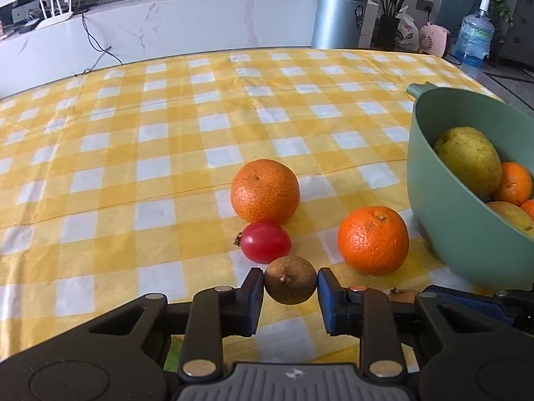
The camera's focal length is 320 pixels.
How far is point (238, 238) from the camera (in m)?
0.20
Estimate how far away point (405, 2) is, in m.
1.88
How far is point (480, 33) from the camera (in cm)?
182.9
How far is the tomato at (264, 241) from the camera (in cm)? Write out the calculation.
Actual span: about 2.8 cm
Endpoints: (248, 258), (280, 227)
Span in pixels = sqrt((280 - 248)^2 + (258 - 227)^2) = 45 px
Depth = focal length * actual span / span in pixels = 320 * 2.8 / 45 = 19.9 cm
